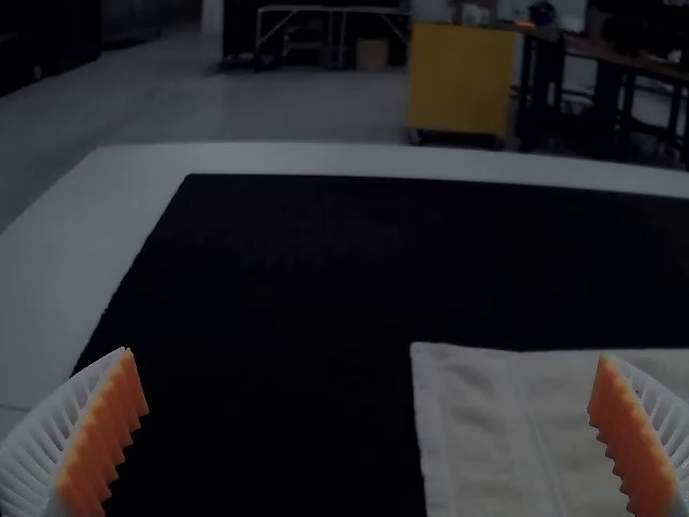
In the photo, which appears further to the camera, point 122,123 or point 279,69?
point 279,69

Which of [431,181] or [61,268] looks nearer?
[61,268]

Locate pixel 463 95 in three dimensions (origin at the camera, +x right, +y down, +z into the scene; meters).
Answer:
(0.593, -1.121, 3.659)

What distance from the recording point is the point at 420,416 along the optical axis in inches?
16.36

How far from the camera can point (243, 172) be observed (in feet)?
2.928

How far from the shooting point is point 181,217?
0.717 m

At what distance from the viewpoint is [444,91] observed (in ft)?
11.963

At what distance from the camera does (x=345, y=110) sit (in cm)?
463.2

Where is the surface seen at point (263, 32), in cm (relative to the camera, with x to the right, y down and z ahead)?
(-120.1, -262.5, 604.2)

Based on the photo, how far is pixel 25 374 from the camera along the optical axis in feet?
1.384

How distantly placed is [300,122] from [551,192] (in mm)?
3522

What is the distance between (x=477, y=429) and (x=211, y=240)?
1.290 feet

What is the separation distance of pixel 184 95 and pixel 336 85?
59.04 inches

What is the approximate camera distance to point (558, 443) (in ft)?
1.281

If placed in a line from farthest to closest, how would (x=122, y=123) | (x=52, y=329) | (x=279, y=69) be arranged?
(x=279, y=69) > (x=122, y=123) > (x=52, y=329)

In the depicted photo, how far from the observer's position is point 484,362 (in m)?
0.479

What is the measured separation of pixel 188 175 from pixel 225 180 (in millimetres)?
68

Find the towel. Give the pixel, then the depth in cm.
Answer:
(484, 432), 40.1 cm
